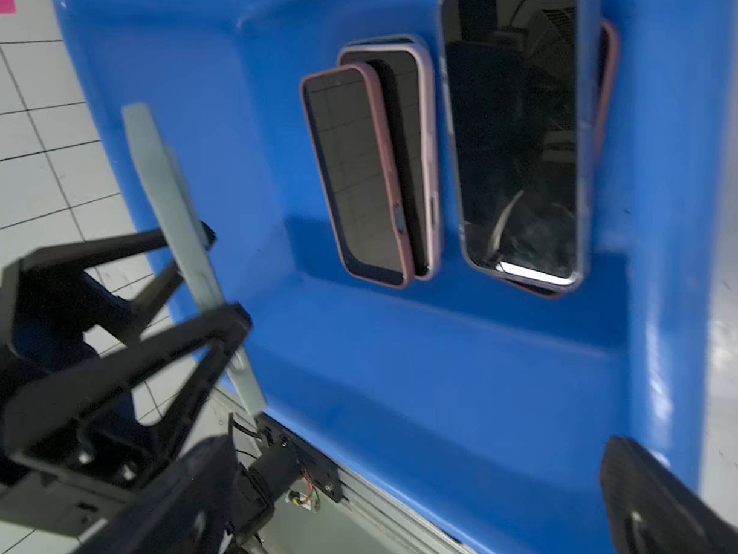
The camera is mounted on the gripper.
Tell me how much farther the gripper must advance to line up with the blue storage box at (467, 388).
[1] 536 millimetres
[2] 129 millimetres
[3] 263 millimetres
[2] 129 millimetres

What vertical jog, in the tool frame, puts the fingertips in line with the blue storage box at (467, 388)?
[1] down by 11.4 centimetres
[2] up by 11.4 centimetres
[1] down by 11.4 centimetres

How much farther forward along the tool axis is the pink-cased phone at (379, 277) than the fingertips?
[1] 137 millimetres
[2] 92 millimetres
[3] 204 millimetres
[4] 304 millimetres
[3] 204 millimetres

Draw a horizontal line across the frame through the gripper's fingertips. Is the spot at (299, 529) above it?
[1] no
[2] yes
[1] no

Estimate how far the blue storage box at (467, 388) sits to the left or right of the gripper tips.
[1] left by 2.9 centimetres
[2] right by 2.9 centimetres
[2] right by 2.9 centimetres

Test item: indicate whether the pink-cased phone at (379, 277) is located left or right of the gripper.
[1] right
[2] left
[2] left

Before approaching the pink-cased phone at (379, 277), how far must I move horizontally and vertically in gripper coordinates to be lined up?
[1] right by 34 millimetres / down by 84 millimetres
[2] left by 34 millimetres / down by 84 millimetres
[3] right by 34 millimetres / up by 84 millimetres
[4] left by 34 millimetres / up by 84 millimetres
[2] left by 34 millimetres / down by 84 millimetres

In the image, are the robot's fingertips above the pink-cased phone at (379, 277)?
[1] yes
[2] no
[2] no

